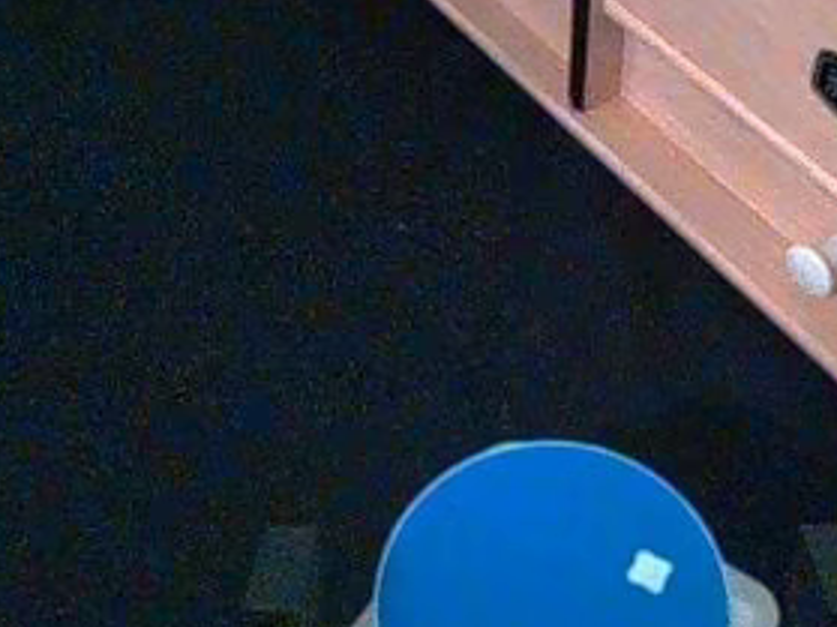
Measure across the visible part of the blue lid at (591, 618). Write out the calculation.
Actual size: about 5.2 cm
Endpoints: (376, 618), (727, 618)
Apparent size = 727 - 376 = 351 px
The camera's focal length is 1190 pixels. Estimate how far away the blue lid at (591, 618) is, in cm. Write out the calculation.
Distance from the camera = focal length * actual size / apparent size = 1190 * 5.2 / 351 = 17.6 cm
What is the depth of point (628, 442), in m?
0.25
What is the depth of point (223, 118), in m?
0.32
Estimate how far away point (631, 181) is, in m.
0.30
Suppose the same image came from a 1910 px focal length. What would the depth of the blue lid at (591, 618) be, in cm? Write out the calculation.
Distance from the camera = focal length * actual size / apparent size = 1910 * 5.2 / 351 = 28.3 cm
